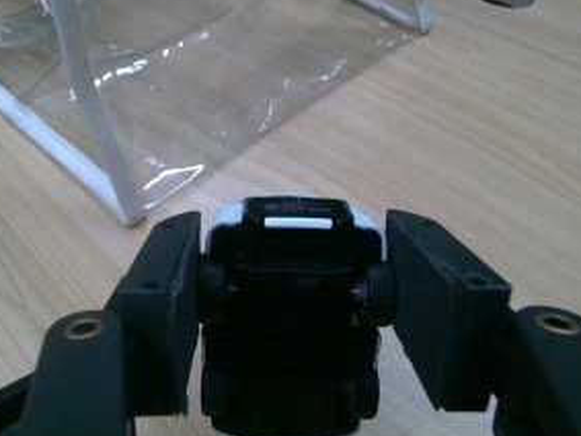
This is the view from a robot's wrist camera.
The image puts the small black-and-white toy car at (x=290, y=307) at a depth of 94 mm.
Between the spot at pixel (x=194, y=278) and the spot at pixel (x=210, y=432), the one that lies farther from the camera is the spot at pixel (x=210, y=432).
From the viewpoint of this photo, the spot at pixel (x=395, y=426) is 159 mm away.
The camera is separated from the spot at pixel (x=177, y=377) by 72 mm.
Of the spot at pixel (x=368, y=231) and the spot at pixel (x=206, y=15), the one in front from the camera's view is the spot at pixel (x=368, y=231).
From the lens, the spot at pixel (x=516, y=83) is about 286 mm away.
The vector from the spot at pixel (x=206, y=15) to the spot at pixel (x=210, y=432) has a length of 268 mm.
